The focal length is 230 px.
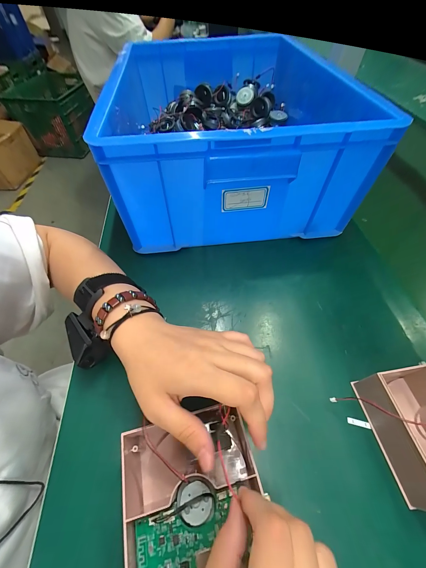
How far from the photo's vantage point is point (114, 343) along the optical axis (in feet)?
0.649

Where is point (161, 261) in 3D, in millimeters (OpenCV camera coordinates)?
(-80, -35, 354)

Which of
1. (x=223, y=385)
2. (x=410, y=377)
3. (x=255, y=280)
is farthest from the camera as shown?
(x=255, y=280)

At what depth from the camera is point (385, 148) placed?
263 mm

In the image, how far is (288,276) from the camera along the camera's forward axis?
0.332 metres

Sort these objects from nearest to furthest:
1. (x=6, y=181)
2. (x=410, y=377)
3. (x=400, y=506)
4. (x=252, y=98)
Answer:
(x=400, y=506) < (x=410, y=377) < (x=252, y=98) < (x=6, y=181)

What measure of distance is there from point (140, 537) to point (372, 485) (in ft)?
0.654

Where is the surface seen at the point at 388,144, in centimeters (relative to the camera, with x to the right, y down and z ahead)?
(19.8, -15.8, 25.9)

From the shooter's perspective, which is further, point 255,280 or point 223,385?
point 255,280

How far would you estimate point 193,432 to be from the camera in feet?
0.517

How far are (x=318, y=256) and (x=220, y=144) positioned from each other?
218mm

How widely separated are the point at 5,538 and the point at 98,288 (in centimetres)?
19.5

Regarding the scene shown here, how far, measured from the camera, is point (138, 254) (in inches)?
13.95

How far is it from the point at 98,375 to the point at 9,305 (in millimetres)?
116

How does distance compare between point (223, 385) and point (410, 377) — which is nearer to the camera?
point (223, 385)

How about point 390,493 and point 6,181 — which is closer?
point 390,493

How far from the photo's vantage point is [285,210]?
0.332 metres

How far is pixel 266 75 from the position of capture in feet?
1.658

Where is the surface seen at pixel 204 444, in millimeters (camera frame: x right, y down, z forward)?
(-6, 108, 155)

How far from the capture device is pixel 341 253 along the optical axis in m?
0.356

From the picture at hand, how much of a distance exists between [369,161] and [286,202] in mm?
103

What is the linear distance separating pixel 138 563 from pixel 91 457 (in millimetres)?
100

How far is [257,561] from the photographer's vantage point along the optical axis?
10.6 cm
